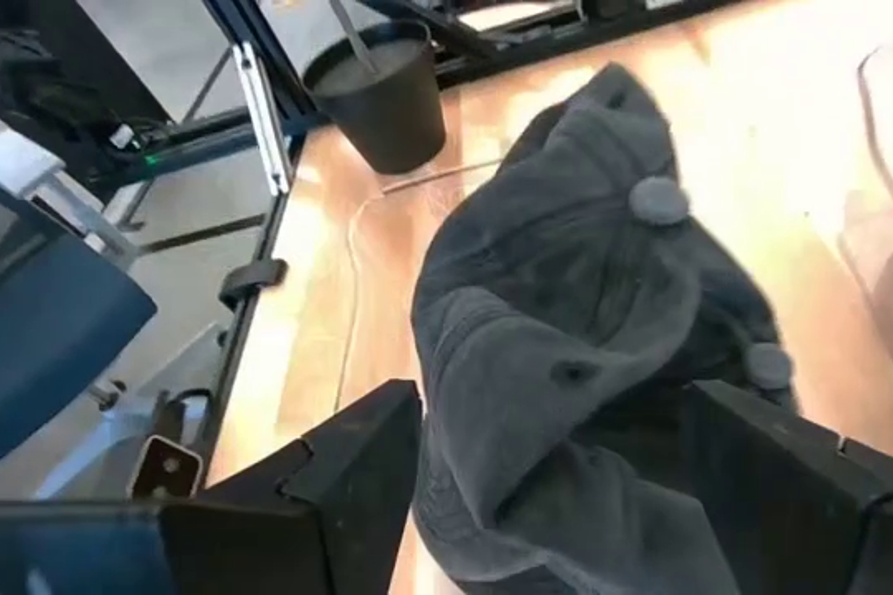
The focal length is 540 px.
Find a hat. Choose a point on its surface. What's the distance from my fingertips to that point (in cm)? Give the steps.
Where the fingertips would meet: pixel (555, 392), depth ≈ 10.9 cm
Hat: pixel (586, 296), depth ≈ 16.5 cm
Forward = object depth - fingertip depth = 16.5 - 10.9 = 5.6 cm
Right of the fingertips ≈ 1.5 cm
Down from the fingertips ≈ -2.0 cm
Total distance = √(forward² + right² + down²) = √(5.6² + 1.5² + (-2.0)²) = 6.1 cm
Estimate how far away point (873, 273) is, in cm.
31.8
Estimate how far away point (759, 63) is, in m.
0.480
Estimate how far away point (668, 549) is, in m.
0.134
